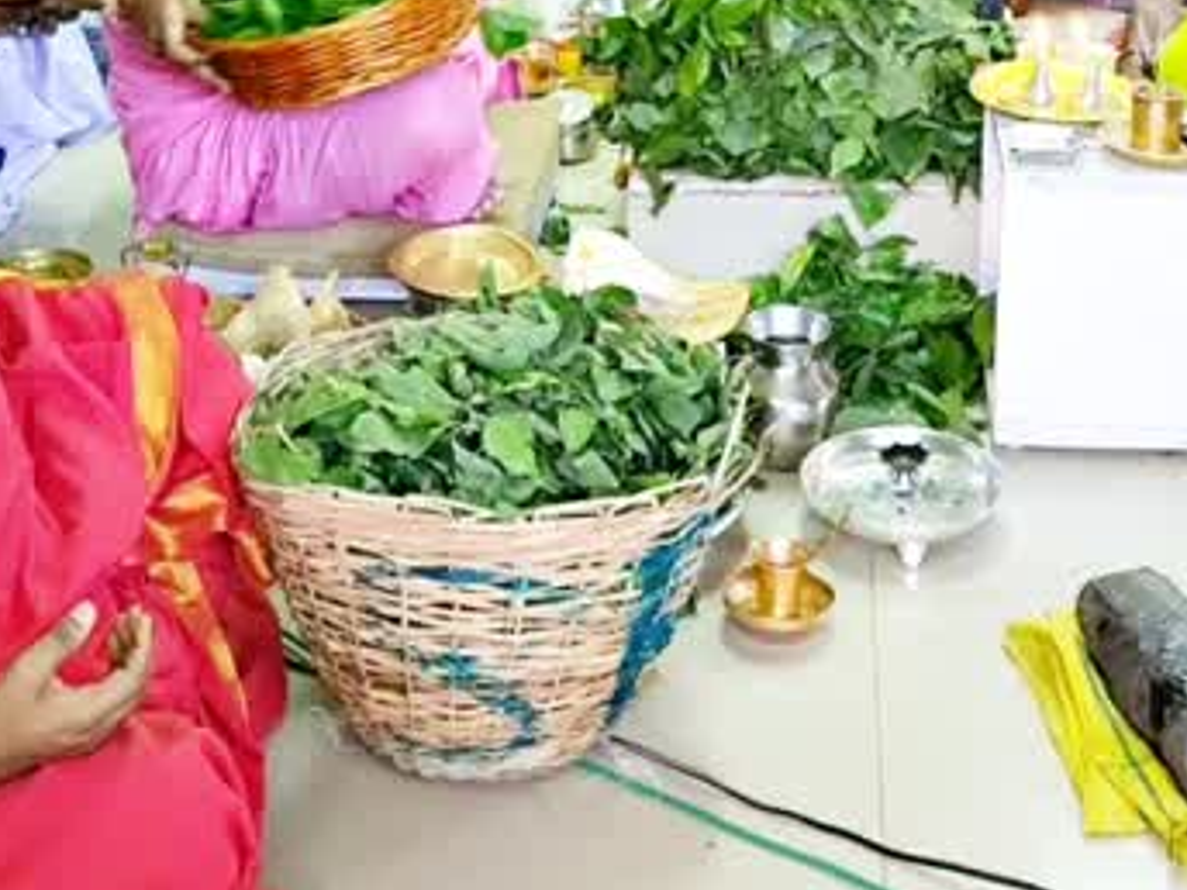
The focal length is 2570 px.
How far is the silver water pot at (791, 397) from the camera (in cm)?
413.7
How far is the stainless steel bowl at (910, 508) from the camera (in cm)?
393.6
